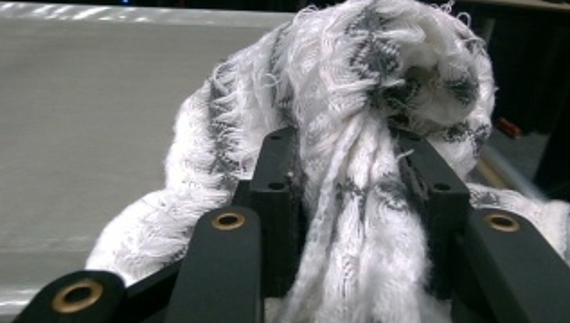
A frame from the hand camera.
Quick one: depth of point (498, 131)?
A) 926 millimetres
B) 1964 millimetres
B
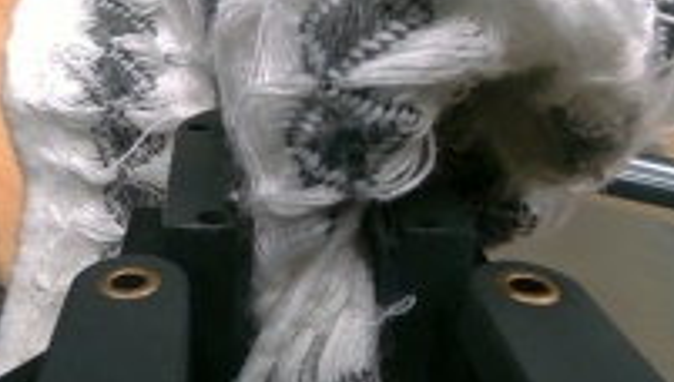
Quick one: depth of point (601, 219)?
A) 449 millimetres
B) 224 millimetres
A
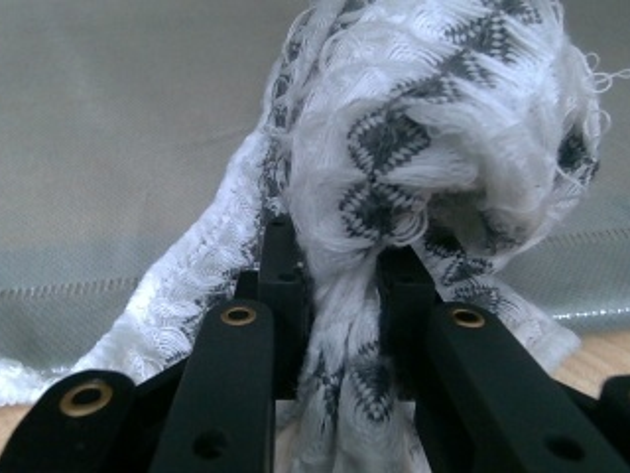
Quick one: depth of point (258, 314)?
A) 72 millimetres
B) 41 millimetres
A
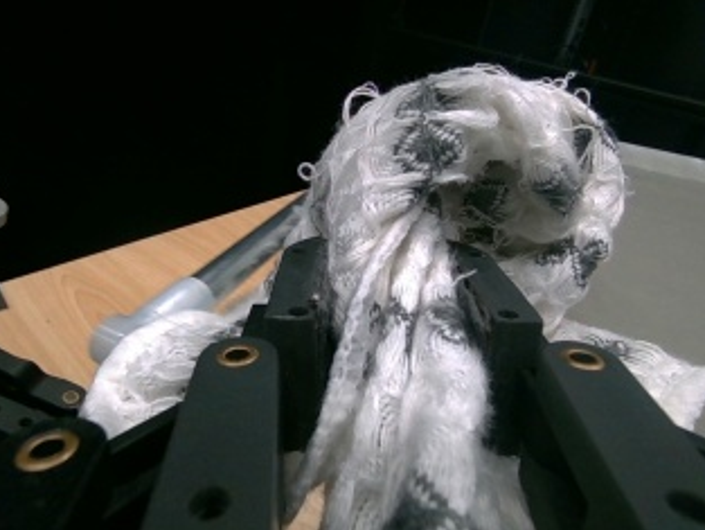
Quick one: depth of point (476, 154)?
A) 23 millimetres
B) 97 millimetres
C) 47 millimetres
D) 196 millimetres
B
